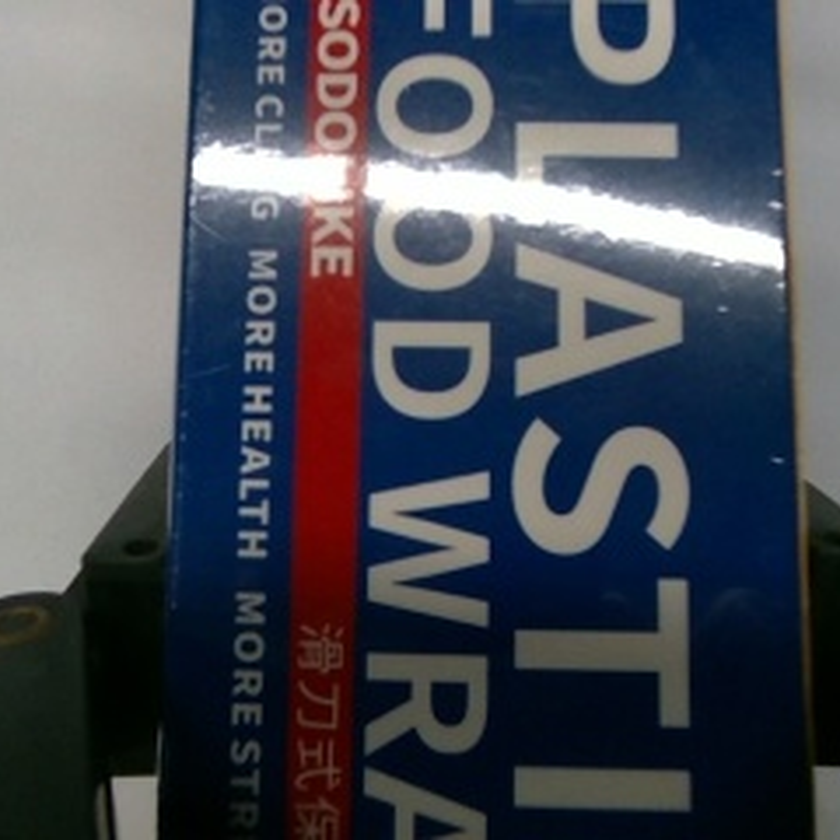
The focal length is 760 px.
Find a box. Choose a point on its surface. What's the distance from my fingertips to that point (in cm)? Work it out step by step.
Where the fingertips would meet: pixel (447, 464), depth: about 11.2 cm
Box: pixel (523, 351), depth: about 6.4 cm
Ahead = object depth - fingertip depth = 6.4 - 11.2 = -4.8 cm
Right of the fingertips: about 0.3 cm
Down from the fingertips: about -1.2 cm
Total distance = sqrt(ahead^2 + right^2 + down^2) = sqrt((-4.8)^2 + 0.3^2 + (-1.2)^2) = 5.0 cm
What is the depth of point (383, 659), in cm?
6.3
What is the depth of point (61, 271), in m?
0.123
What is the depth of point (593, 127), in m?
0.065
